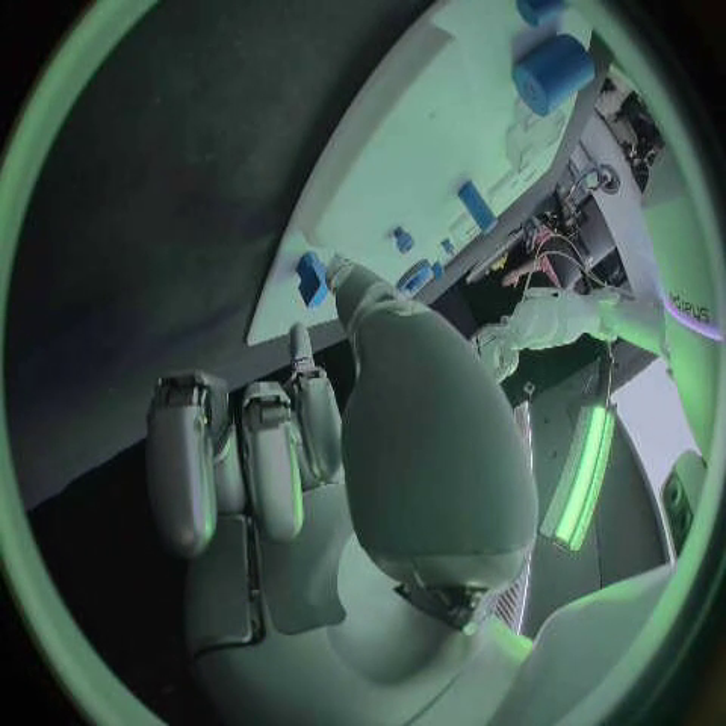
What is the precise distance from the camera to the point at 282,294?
0.154 m

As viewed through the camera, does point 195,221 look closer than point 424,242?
Yes

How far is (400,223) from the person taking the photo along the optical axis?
0.462 feet

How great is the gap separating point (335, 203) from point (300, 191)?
2.3cm

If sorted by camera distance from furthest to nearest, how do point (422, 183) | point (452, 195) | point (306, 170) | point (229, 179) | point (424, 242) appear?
point (424, 242), point (452, 195), point (422, 183), point (306, 170), point (229, 179)

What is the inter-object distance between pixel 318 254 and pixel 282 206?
0.150ft

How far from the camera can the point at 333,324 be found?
12.10 inches

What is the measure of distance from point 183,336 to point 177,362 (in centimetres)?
3.0

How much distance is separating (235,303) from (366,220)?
0.102 meters

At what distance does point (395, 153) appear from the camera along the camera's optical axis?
8.0 cm

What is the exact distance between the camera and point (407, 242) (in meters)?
0.141

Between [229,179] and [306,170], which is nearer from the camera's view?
[229,179]

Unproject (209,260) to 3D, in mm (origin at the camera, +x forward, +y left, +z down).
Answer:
(88, 81, -45)

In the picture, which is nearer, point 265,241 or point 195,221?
point 195,221

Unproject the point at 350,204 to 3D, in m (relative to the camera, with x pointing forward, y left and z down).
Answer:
(0.096, 0.004, -0.067)

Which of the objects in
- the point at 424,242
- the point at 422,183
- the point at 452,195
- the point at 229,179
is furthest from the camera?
the point at 424,242

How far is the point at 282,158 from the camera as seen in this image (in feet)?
0.233

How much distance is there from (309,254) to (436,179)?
9.9 cm

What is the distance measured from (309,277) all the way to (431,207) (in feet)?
0.363

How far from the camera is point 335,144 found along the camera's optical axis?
0.245ft

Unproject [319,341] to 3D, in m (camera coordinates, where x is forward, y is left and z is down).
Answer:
(0.340, 0.065, -0.030)

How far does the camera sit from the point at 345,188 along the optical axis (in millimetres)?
85

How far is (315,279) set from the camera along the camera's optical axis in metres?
0.127
